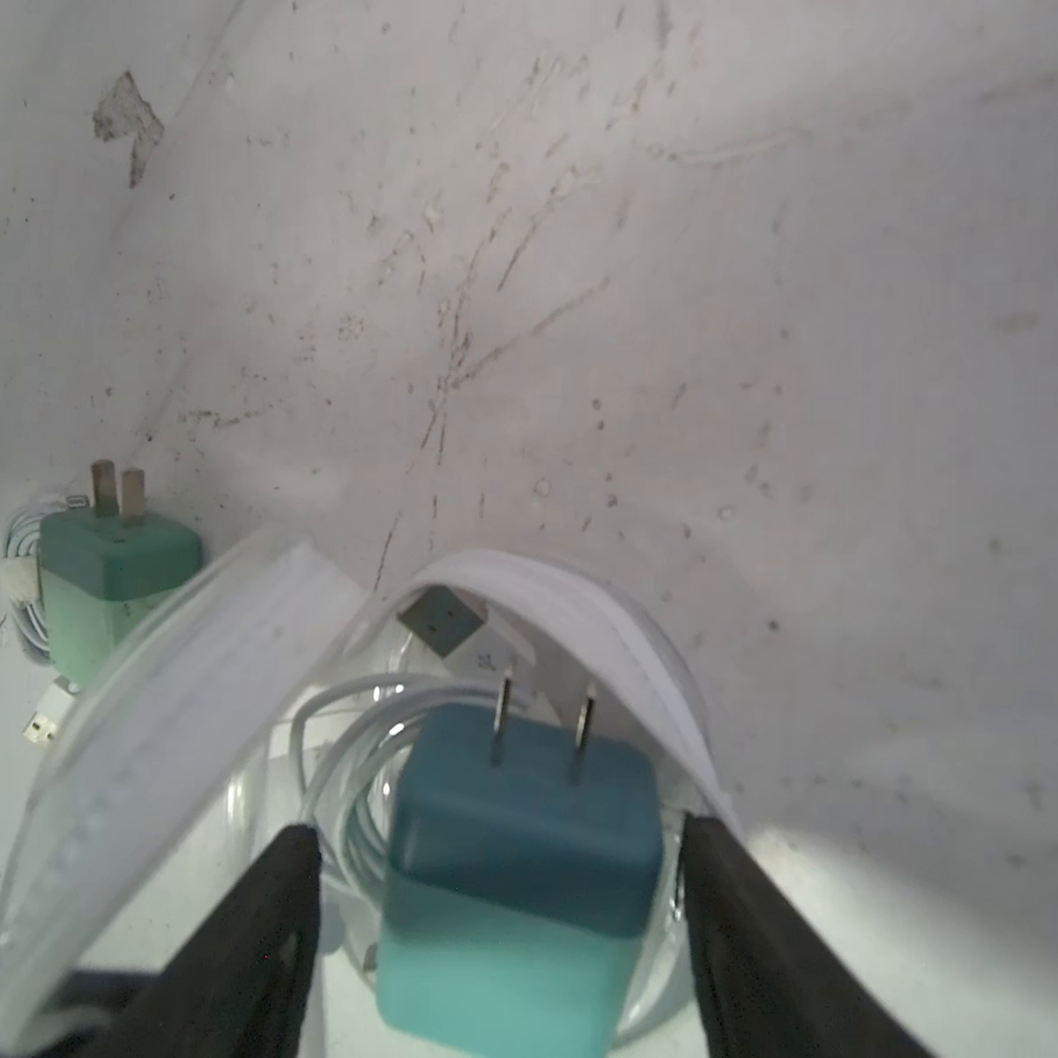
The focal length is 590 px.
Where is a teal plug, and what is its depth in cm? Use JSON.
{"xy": [525, 850], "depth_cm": 8.9}
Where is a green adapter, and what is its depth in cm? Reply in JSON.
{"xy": [119, 556], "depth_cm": 15.6}
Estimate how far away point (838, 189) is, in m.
0.09
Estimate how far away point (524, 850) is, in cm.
8.9
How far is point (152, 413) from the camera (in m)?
0.18
